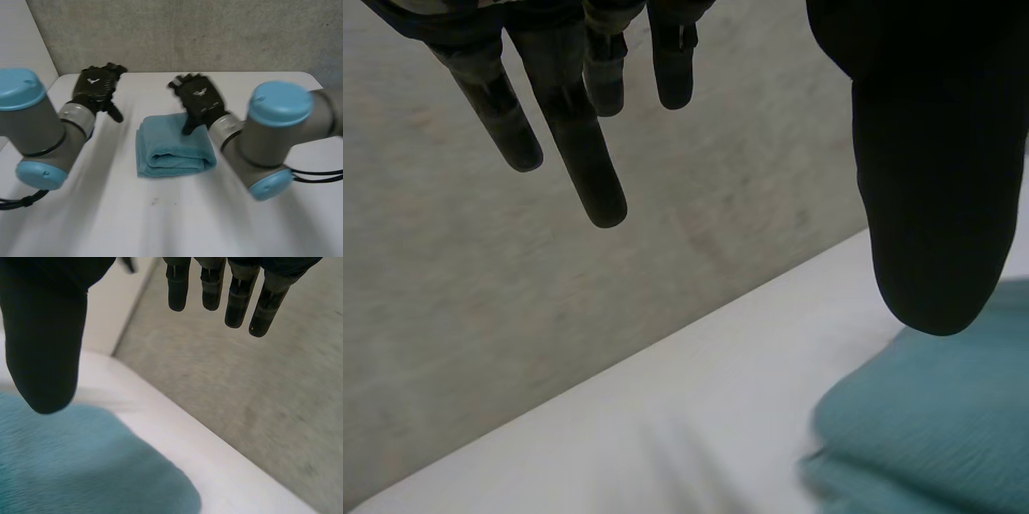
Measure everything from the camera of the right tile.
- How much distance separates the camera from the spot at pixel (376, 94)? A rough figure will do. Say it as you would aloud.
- five hundred nine millimetres
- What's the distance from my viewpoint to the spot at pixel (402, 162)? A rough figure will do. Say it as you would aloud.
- five hundred twenty-three millimetres
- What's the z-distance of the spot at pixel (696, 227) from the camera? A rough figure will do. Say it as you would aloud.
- six hundred fifty-four millimetres
